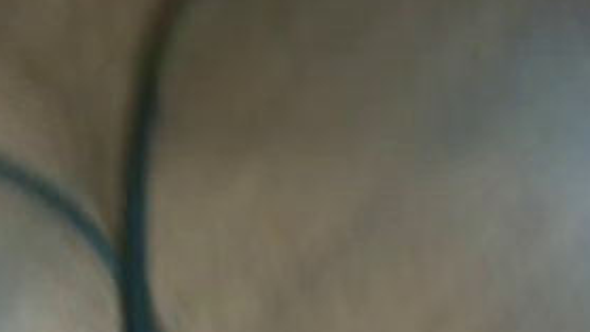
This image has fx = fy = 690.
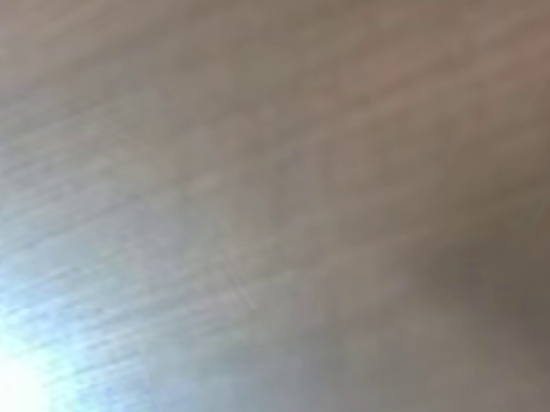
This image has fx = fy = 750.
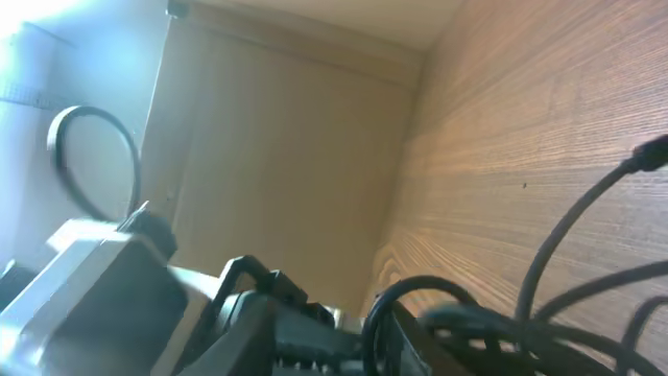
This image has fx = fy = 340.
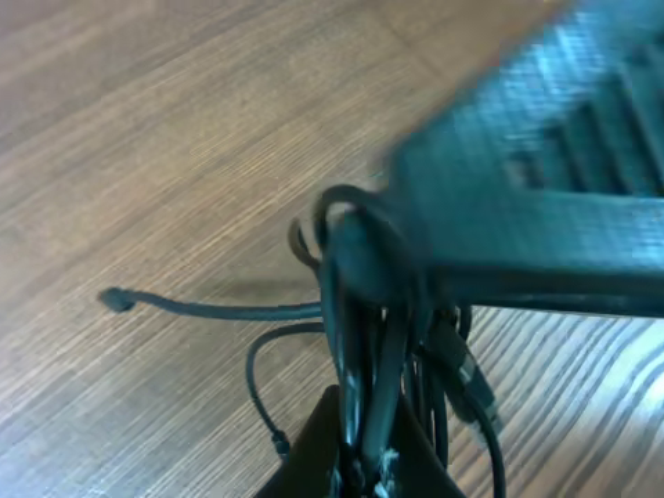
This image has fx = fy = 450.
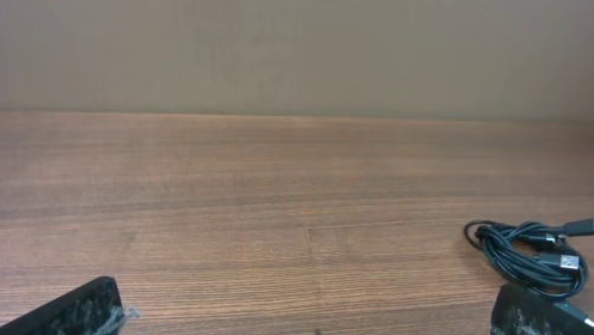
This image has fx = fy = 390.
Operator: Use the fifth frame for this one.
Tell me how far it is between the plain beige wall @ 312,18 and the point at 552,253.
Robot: The vector from the plain beige wall @ 312,18 to the point at 552,253 has a length of 16.7 in.
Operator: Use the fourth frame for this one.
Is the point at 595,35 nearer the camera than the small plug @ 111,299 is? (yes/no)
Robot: Yes
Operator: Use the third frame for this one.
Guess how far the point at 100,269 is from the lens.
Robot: The camera sees the point at 100,269 at a depth of 3.9 in.
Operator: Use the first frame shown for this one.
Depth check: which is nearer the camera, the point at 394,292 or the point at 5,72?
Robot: Of the point at 394,292 and the point at 5,72, the lower depth value goes to the point at 5,72.
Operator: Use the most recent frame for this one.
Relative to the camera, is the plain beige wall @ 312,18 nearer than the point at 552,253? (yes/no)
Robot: No
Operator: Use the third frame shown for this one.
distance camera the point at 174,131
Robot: The estimated depth of the point at 174,131 from the camera is 38.2 in.
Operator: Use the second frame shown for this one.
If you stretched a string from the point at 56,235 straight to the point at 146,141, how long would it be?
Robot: The segment joining the point at 56,235 and the point at 146,141 has a length of 1.4 in.
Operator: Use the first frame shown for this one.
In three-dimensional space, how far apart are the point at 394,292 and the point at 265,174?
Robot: As the crow flies, the point at 394,292 to the point at 265,174 is 1.8 in.
